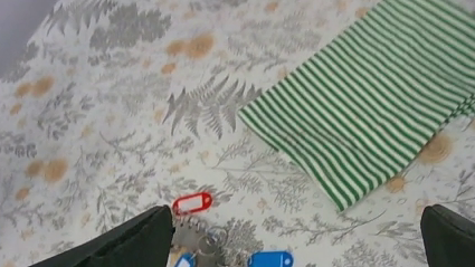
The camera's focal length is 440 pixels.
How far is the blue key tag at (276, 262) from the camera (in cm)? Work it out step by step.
Physical size ~ 4.7 cm
Endpoints: (247, 262), (292, 262)
Size in the image = 292 - 247 = 45 px
Depth = focal length * physical size / size in the image = 440 * 4.7 / 45 = 46.0 cm
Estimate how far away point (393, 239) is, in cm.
42.3
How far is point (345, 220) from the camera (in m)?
0.446
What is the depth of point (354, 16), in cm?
57.6
